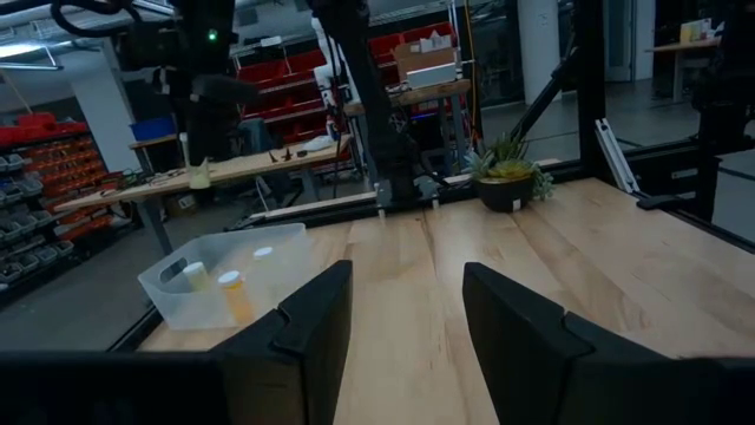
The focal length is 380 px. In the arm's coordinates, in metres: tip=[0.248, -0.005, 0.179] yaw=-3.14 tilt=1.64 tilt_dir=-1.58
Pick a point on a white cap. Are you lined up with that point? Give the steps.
White cap: pixel (229, 279)
Spot straight below the gripper: below the image
Error right in the image ≈ -0.220 m
Error up in the image ≈ 0.323 m
Image right, in the arm's axes = (cos(yaw), sin(yaw)) = (cos(-3.14), sin(-3.14)) = (-1.000, -0.002)
Image up, in the arm's axes = (-sin(yaw), cos(yaw)) = (0.002, -1.000)
Move = error right × image right + error up × image up = -0.220 × (-1.000, -0.002) + 0.323 × (0.002, -1.000) = (0.221, -0.323) m
Target = tip + move = (0.248, -0.005) + (0.221, -0.323) = (0.469, -0.328) m
Length of the move = √(0.221² + (-0.323)²) = 0.391 m
Lined up (within 0.02 m)? 0.391 ≥ 0.02, so no
